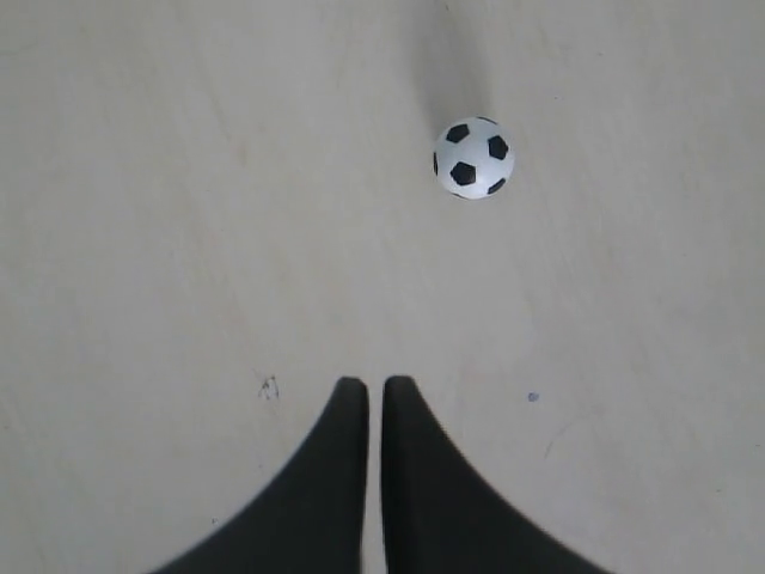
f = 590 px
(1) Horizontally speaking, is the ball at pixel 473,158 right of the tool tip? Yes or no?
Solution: Yes
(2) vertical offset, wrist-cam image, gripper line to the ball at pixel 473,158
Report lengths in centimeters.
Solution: up 2.6
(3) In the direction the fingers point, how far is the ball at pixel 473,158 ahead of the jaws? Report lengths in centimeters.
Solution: 14.4
